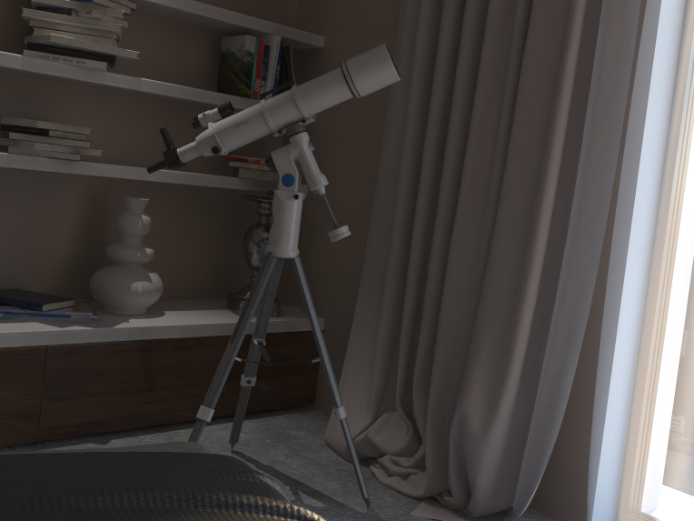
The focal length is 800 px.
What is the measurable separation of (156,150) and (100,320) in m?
0.77

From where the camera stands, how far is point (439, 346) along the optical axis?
2.58 m

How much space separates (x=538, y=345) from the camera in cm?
245

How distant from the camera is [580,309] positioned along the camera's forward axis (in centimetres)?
229

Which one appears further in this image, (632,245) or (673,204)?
(632,245)

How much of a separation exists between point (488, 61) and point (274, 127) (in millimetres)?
734

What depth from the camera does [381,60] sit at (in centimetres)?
230

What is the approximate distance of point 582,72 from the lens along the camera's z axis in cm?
238

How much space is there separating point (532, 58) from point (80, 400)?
1.87 meters

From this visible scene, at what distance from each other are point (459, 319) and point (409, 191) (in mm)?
537

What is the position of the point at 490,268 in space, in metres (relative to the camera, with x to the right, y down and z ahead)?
(0.44, 0.03, 2.44)

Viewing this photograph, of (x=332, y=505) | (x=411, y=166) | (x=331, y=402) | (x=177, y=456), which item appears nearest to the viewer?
(x=177, y=456)

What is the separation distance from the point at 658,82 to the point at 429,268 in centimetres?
95

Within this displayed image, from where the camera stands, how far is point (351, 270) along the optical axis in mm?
3312

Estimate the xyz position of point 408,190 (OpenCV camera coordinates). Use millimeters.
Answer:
(220, -251, 2847)

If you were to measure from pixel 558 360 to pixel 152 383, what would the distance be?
1.47 metres

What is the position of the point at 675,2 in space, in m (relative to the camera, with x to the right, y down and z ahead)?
(0.93, -0.73, 2.17)

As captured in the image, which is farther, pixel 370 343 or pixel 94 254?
pixel 94 254

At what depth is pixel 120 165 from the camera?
2.99 meters

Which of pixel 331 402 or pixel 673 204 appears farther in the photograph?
pixel 331 402

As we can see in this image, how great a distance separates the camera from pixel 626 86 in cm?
222

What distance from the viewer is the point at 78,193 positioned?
10.3 ft

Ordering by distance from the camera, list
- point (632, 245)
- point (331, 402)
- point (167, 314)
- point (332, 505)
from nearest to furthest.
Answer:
point (632, 245)
point (332, 505)
point (167, 314)
point (331, 402)
